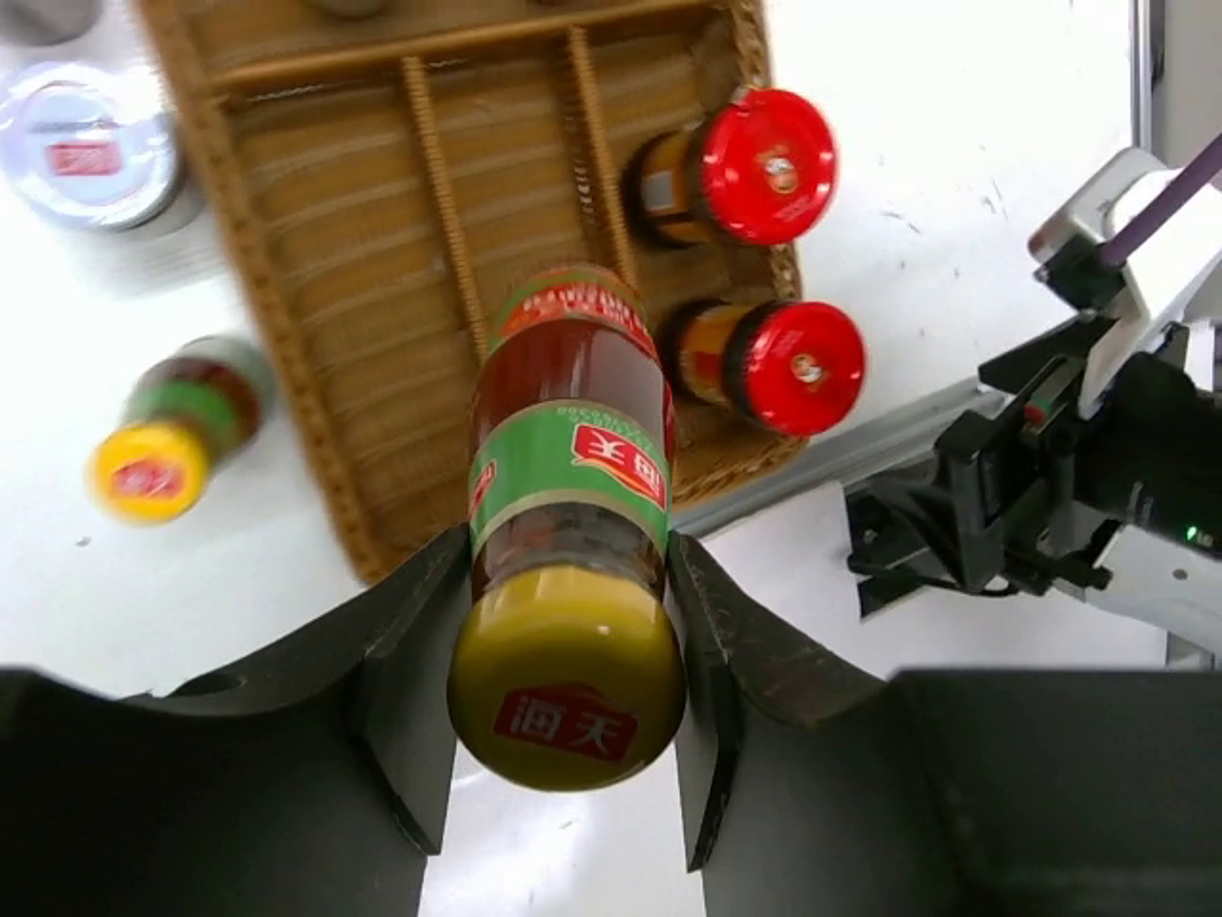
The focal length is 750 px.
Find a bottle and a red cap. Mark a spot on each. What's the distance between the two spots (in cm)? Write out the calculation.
Bottle: pixel (566, 669), depth ≈ 10.0 cm
Red cap: pixel (770, 148), depth ≈ 33.2 cm
Gap in the image plane ≈ 18.7 cm
Depth gap = 33.2 − 10.0 = 23.2 cm
Total distance = √(gap in the image plane² + depth gap²) = √(18.7² + 23.2²) = 29.8 cm
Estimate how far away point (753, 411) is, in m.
0.372
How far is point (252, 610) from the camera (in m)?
0.446
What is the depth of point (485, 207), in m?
0.428
